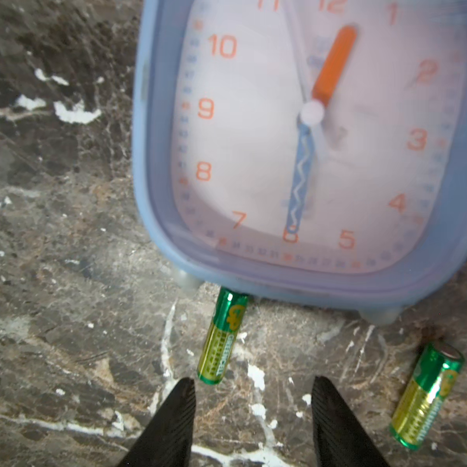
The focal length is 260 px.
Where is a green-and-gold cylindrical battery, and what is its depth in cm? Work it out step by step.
Pixel: (437, 370)
Edges: (399, 441), (450, 345)
Size in the image = sqrt((450 - 399)**2 + (441 - 345)**2) = 109 px
True size ~ 5.0 cm
Distance from the camera = focal length * true size / size in the image = 260 * 5.0 / 109 = 11.9 cm
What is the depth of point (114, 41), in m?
0.104
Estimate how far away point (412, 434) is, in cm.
12.1
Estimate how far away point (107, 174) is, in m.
0.119
